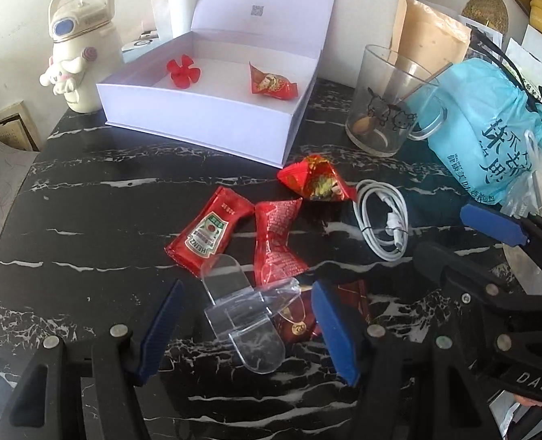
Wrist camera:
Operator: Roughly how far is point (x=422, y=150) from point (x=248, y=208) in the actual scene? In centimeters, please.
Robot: 27.0
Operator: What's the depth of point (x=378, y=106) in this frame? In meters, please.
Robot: 0.209
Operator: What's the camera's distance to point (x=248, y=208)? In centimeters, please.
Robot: 19.1
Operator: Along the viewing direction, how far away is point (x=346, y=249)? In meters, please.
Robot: 0.193
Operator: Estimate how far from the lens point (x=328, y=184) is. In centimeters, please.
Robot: 19.0
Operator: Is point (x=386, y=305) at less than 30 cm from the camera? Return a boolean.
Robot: true
